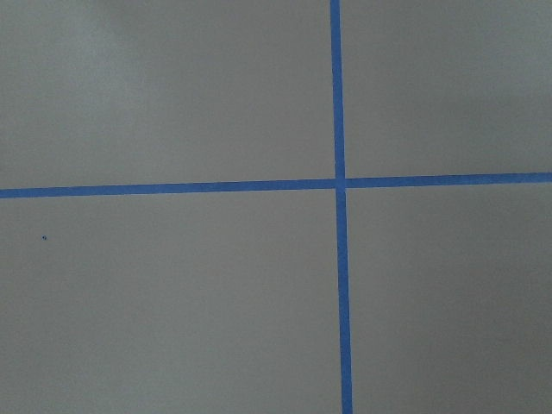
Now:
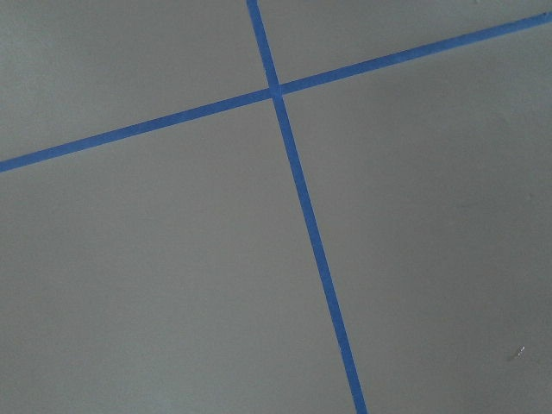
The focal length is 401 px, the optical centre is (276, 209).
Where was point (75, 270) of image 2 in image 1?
[119, 299]
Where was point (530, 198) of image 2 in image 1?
out of view
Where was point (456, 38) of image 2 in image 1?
[526, 174]
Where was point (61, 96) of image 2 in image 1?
[151, 142]
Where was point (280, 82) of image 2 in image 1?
[347, 176]
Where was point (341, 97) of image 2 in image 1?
[401, 204]
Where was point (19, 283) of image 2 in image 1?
[68, 297]
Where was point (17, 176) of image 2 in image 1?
[94, 202]
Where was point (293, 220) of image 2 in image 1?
[328, 307]
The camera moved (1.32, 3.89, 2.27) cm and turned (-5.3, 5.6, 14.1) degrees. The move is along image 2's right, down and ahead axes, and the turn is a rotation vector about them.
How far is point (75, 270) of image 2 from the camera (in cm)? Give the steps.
In image 1: (119, 299)
Lens distortion: small
Without the rotation = (119, 299) rotated by (5.3, -5.6, -14.1) degrees = (99, 305)
Shift in y = 305 − 270 = 35 px
Pixels from centre = 305 − 209 = 96 px
Depth = (focal length × move down − pixels from centre × move ahead) ÷ shift = (401 × 3.89 − 96 × 2.27) ÷ 35 = (1559.89 − 217.92) ÷ 35 = 1341.97 ÷ 35 = 38.3 cm
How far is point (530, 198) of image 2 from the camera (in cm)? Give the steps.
In image 1: out of view, so can't triangulate
Depth ≈ 38.1 cm
